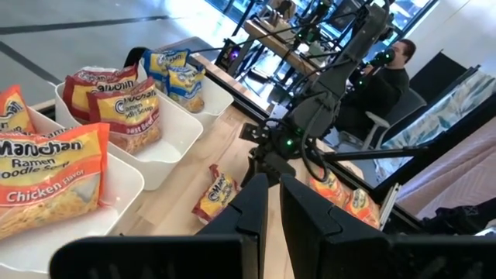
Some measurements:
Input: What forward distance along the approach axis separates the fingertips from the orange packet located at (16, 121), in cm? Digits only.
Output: 16.6
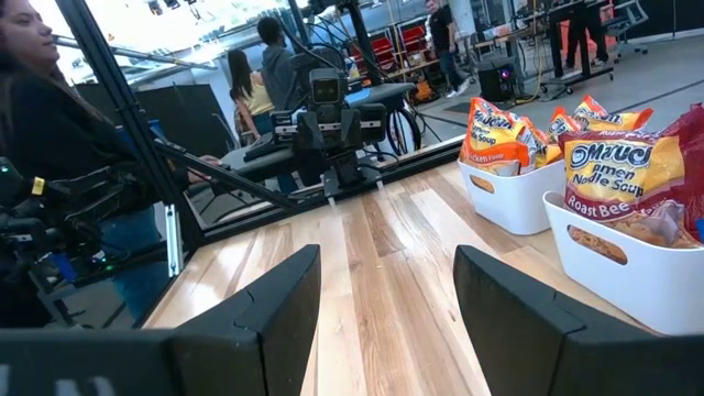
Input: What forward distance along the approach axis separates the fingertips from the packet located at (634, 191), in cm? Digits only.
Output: 13.7
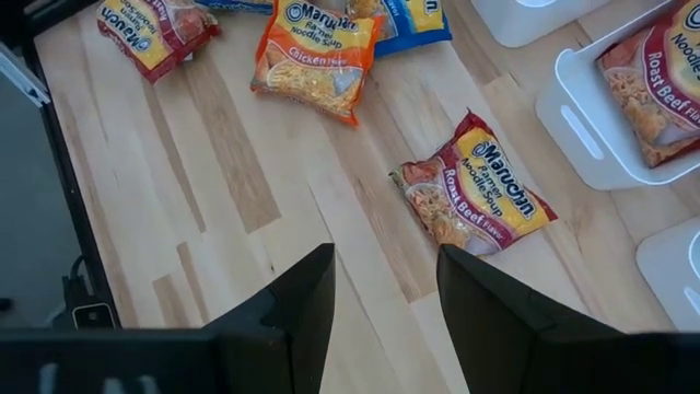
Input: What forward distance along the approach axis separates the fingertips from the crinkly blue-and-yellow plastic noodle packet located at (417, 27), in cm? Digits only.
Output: 32.0
